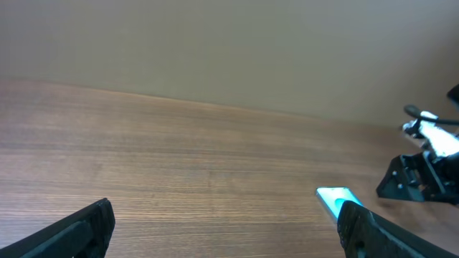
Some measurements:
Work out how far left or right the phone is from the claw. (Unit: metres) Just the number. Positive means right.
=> +0.175
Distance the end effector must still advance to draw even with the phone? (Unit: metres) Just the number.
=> 0.230
